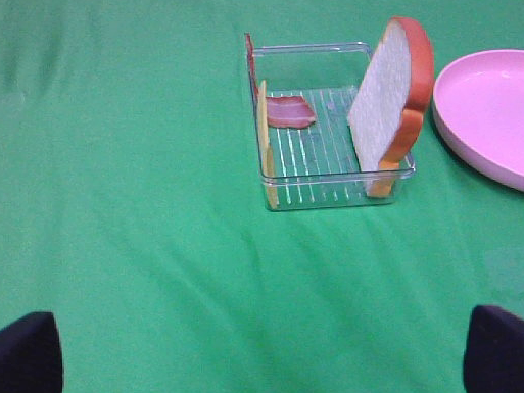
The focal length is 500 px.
(1) The bread slice is the target. How far do I shift sideways and vertically to align?
Solution: 11.2cm right; 1.1cm up
(2) What is the depth gap between the gripper fingertips and the bread slice, along the approach direction only?
Solution: 32.0cm
